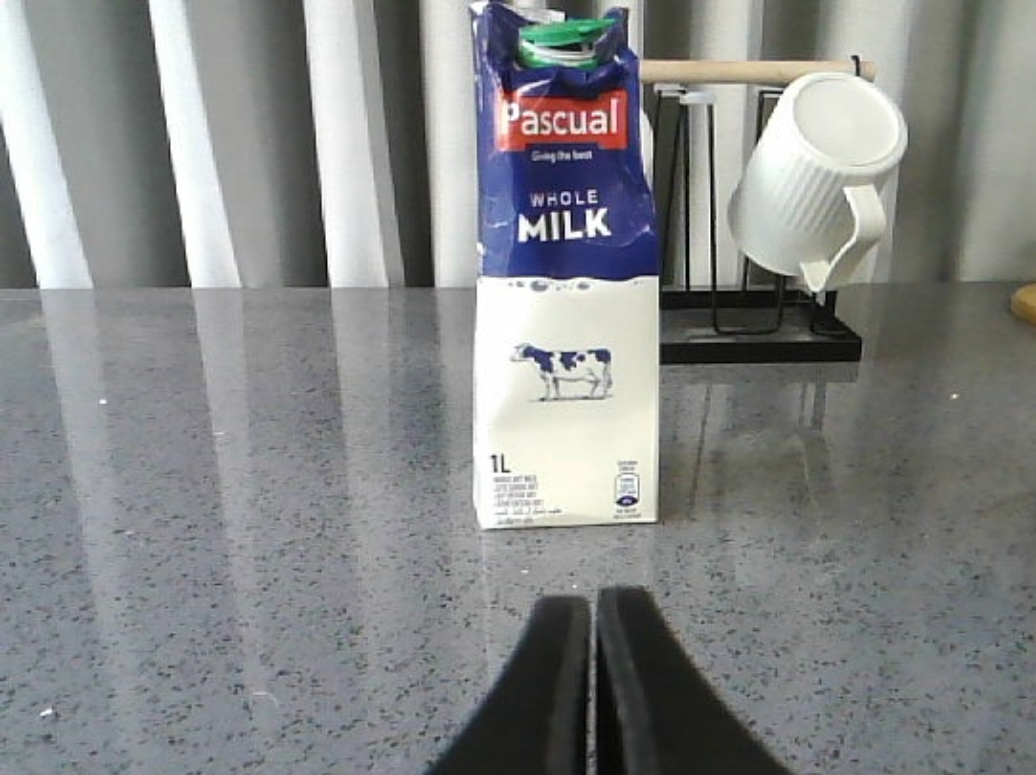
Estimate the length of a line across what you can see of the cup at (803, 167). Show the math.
Real size: about 8.3 cm
Opposite edges: (756, 144), (881, 206)
Size in the image = sqrt((881 - 756)^2 + (206 - 144)^2) = 140 px
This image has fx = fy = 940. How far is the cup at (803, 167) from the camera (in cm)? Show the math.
Distance = focal length * real size / size in the image = 940 * 8.3 / 140 = 55.7 cm
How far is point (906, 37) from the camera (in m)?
0.711
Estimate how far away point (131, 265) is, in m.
0.746
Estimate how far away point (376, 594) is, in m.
0.345
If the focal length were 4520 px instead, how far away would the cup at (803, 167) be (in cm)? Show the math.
Distance = focal length * real size / size in the image = 4520 * 8.3 / 140 = 268.0 cm
